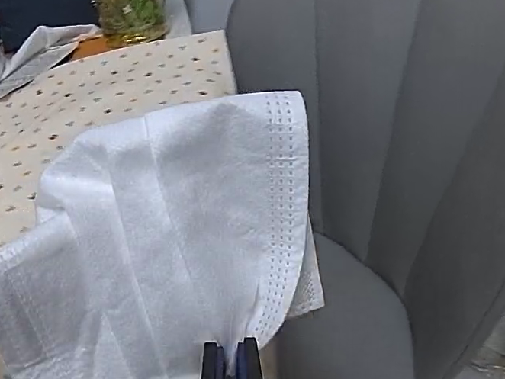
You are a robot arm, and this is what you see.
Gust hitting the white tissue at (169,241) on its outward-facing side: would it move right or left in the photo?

right

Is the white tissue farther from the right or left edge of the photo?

right

